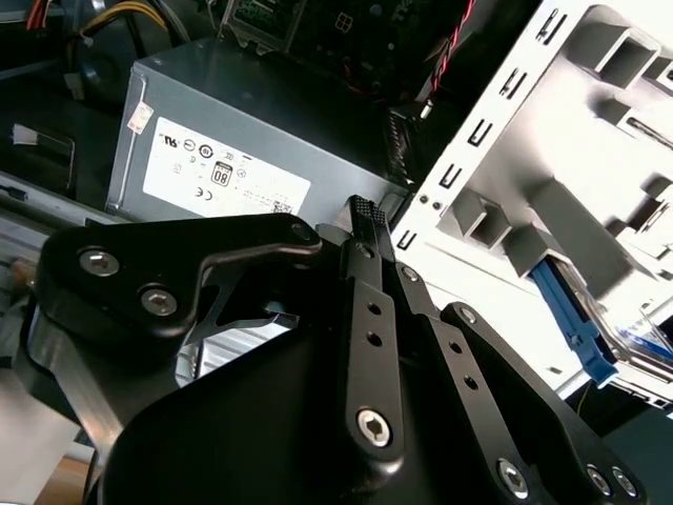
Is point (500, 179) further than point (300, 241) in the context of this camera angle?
Yes

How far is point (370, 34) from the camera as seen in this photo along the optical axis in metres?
0.290

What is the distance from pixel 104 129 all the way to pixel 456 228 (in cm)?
30.9

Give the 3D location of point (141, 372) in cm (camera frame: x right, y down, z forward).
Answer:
(-3.3, 2.1, 7.0)

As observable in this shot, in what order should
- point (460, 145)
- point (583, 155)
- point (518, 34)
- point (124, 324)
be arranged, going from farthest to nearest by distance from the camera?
point (583, 155), point (460, 145), point (518, 34), point (124, 324)

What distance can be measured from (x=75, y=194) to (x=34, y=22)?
0.442ft

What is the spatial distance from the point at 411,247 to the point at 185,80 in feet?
0.434

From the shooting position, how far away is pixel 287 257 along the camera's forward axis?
106 millimetres

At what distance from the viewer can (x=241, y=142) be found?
198 mm

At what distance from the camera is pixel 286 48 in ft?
0.924

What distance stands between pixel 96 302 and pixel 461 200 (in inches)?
13.72

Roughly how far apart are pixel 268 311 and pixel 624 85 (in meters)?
0.307

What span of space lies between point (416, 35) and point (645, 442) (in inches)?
80.35

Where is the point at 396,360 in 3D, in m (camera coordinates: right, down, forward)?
(0.012, 0.022, 0.081)

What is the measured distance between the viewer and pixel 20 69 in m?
0.277

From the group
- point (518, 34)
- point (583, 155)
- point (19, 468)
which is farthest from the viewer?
point (19, 468)

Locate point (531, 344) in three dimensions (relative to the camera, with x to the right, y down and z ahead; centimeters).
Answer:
(22.5, 10.8, 47.4)

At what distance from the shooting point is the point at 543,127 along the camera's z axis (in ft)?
1.105

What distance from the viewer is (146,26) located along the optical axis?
307mm

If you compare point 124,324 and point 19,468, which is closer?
point 124,324

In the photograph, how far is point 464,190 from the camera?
0.372 m

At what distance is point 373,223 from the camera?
150 millimetres
